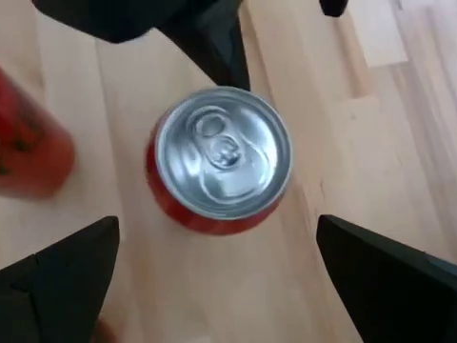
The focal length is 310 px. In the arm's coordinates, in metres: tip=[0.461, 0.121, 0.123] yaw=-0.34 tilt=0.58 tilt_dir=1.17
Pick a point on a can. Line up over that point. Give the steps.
Can: pixel (219, 149)
Spot straight below the gripper: (221, 226)
Error right in the image: about -0.001 m
Error up in the image: about 0.028 m
Image right, in the arm's axes = (cos(yaw), sin(yaw)) = (cos(-0.34), sin(-0.34)) = (0.943, -0.333)
Image up, in the arm's axes = (-sin(yaw), cos(yaw)) = (0.333, 0.943)
Move = error right * image right + error up * image up = -0.001 * (0.943, -0.333) + 0.028 * (0.333, 0.943) = (0.008, 0.027) m
Goal = tip + move = (0.461, 0.121) + (0.008, 0.027) = (0.469, 0.148) m
Length of the move = sqrt(0.008^2 + 0.027^2) = 0.028 m
Lined up before moving (within 0.02 m)? 0.028 >= 0.02, so no
